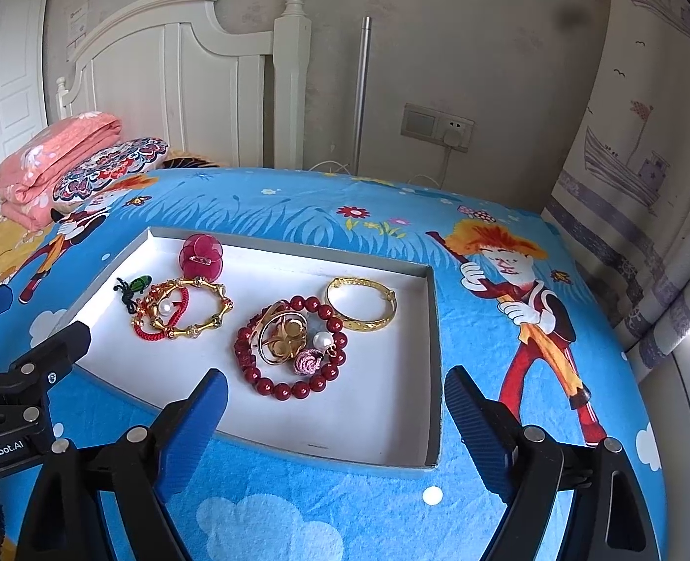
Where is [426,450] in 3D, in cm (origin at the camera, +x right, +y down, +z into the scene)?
(4.8, 9.7, 15.0)

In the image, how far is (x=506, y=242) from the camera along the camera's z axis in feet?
1.25

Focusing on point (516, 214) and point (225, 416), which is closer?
point (225, 416)

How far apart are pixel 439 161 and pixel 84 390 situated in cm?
82.3

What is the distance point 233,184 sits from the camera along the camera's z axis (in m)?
0.43

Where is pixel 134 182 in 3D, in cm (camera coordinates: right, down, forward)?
(-37.4, -17.9, 42.9)

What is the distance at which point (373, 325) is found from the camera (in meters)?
0.23

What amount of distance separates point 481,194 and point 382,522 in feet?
2.58

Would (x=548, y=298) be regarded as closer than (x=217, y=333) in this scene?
No

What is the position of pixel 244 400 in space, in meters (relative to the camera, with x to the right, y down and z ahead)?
(-0.067, 0.079, 0.182)

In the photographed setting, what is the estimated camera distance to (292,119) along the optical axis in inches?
27.98

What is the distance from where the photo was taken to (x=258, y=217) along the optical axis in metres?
0.36

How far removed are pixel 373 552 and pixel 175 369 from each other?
18.0 cm

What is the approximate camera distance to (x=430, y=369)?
7.62 inches

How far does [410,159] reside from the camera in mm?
747

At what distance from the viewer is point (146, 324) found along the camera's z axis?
0.706 feet

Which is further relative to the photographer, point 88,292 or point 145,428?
point 88,292

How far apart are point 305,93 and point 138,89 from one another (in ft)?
2.29

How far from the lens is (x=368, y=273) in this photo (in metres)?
0.27

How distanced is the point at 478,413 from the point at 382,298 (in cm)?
18.4

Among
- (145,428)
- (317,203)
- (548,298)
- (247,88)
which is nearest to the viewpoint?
(145,428)

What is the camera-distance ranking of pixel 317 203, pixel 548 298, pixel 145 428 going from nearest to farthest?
1. pixel 145 428
2. pixel 548 298
3. pixel 317 203

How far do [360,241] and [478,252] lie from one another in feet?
0.48
